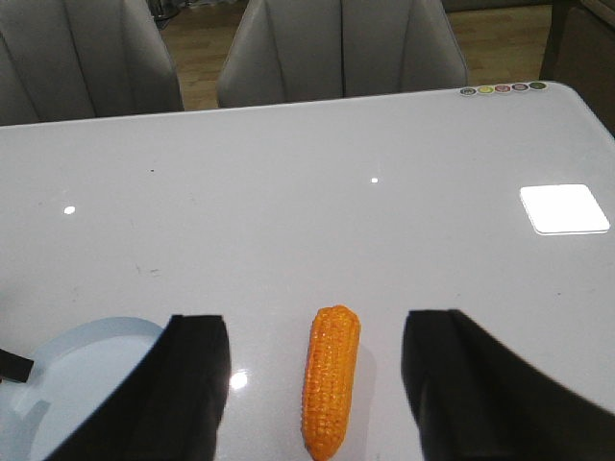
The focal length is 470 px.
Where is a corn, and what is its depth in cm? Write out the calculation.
Location: (336, 327)
Opposite edges: (305, 380), (352, 386)
Size in the image = sqrt((352 - 305)^2 + (386 - 380)^2) = 47 px
True size: about 3.9 cm
Depth = focal length * true size / size in the image = 470 * 3.9 / 47 = 39.0 cm
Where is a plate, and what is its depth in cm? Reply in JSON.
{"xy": [80, 367], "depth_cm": 47.7}
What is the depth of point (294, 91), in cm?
99.9
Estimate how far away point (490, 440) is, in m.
0.076
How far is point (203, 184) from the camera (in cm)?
69.0
